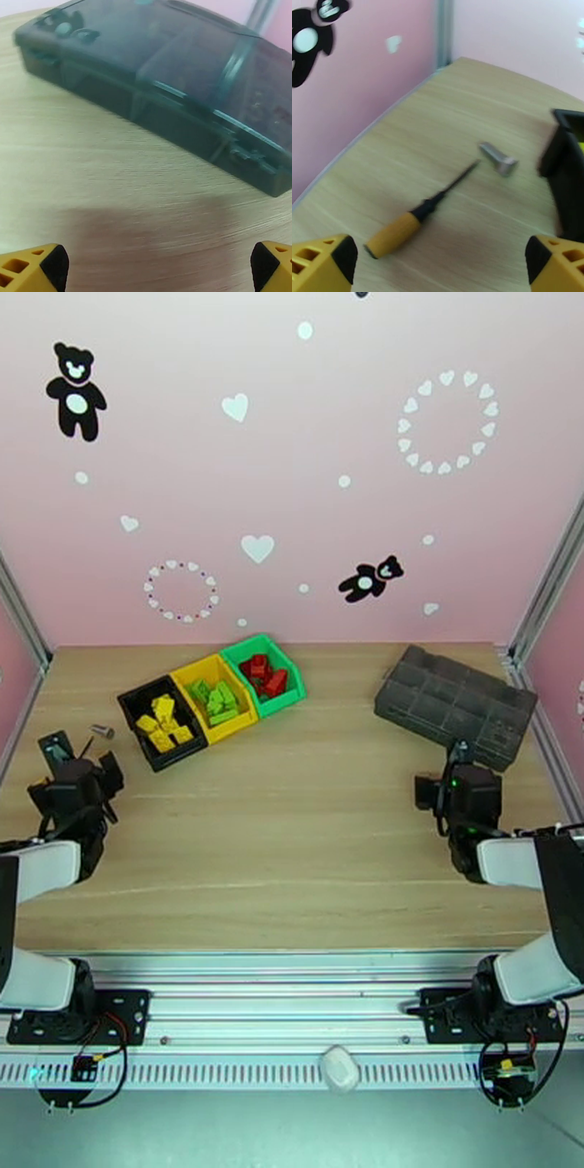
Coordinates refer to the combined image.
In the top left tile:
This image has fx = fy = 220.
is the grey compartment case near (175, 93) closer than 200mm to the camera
Yes.
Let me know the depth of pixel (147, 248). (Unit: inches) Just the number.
5.2
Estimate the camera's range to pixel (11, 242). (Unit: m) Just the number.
0.116
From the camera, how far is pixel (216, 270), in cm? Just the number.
12.7
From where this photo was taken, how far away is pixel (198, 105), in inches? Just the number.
5.2
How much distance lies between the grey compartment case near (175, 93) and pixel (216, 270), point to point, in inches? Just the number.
4.9
